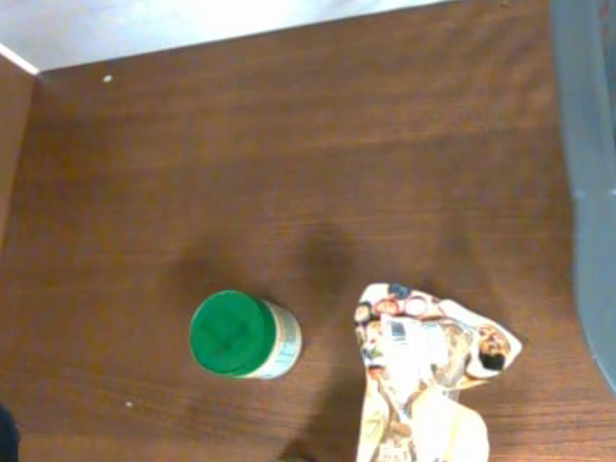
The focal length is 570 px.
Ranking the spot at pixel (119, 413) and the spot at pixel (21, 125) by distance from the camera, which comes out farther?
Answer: the spot at pixel (21, 125)
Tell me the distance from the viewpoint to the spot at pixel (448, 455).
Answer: approximately 0.410m
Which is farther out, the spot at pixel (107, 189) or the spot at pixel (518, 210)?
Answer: the spot at pixel (107, 189)
